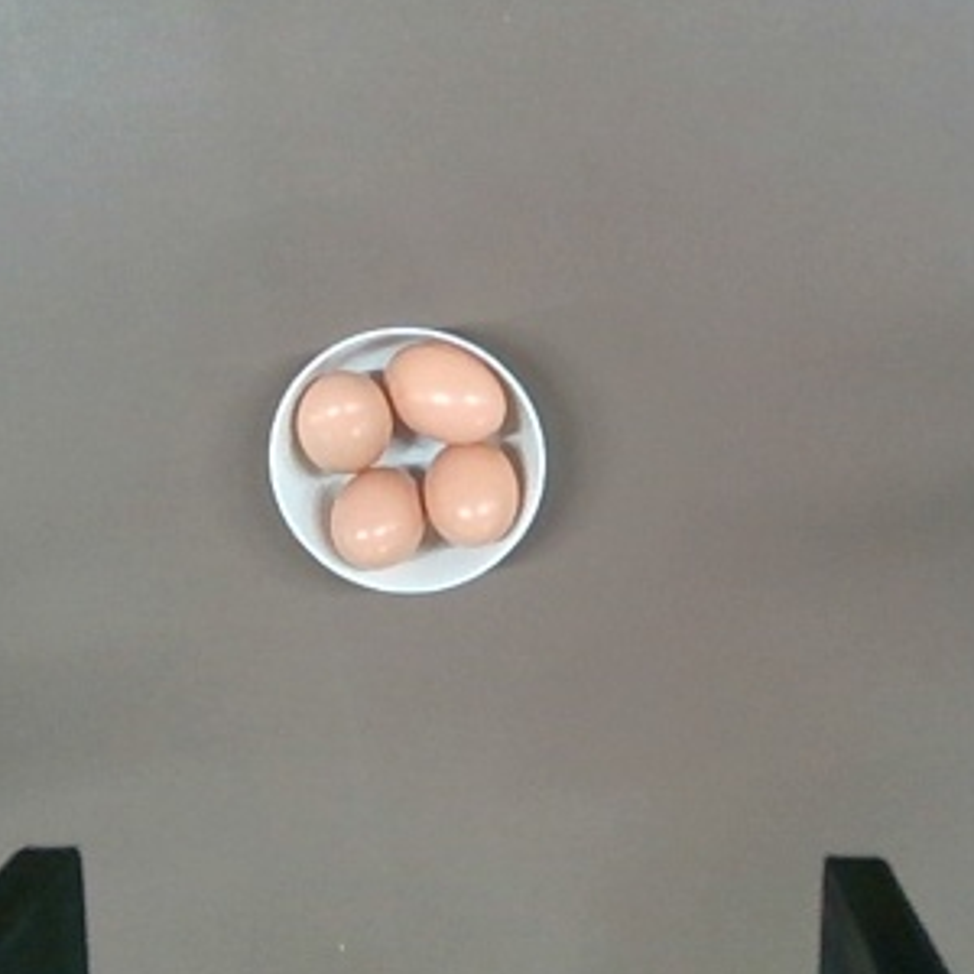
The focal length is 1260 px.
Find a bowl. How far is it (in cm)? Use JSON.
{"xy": [303, 488], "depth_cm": 55.5}
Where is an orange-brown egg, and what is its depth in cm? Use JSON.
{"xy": [469, 485], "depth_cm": 54.2}
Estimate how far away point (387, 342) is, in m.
0.563
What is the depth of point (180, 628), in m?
0.608
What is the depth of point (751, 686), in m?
0.623
